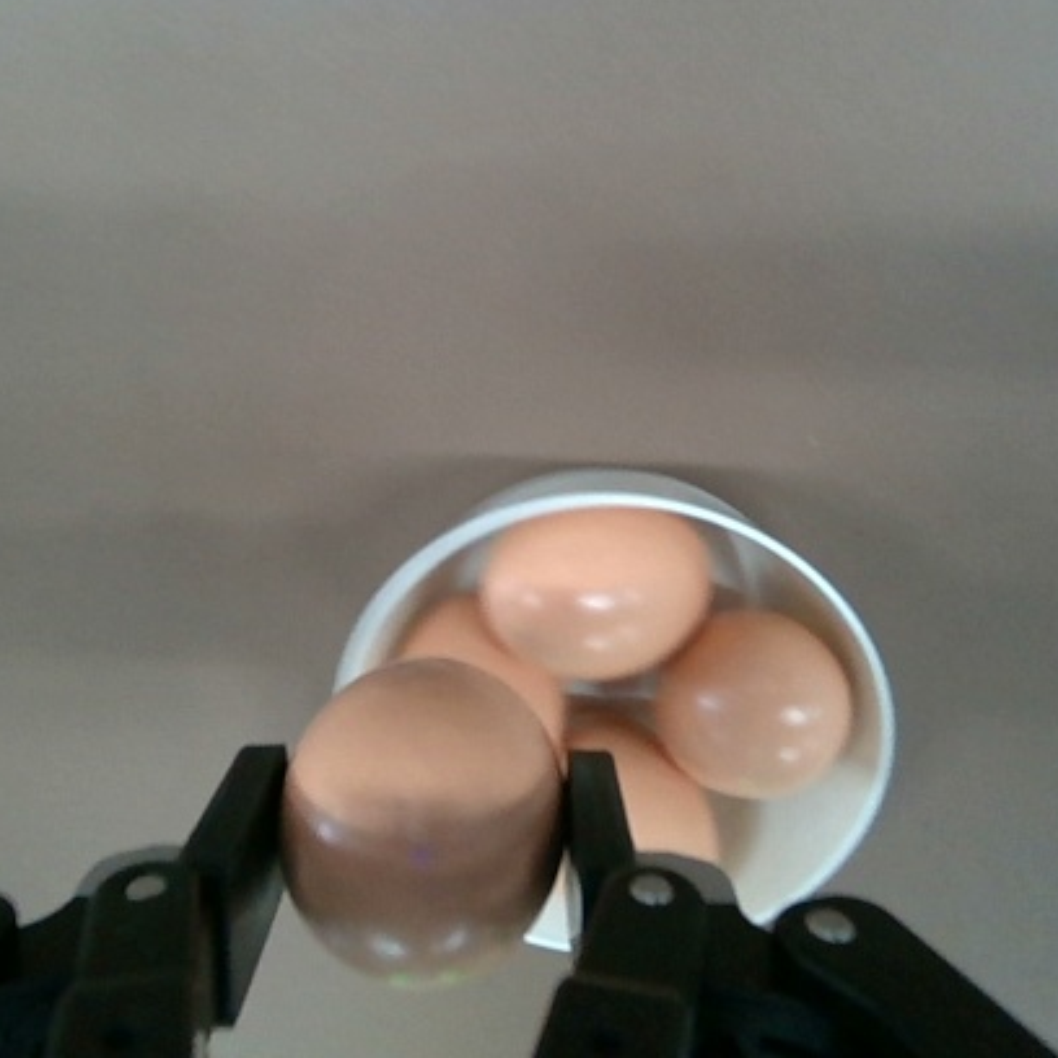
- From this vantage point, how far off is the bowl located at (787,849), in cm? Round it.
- 23 cm from the camera.
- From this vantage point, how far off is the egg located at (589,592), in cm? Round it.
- 21 cm from the camera.
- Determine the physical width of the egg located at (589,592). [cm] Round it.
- About 5 cm.
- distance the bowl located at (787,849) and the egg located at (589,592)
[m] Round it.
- Somewhere around 0.09 m.
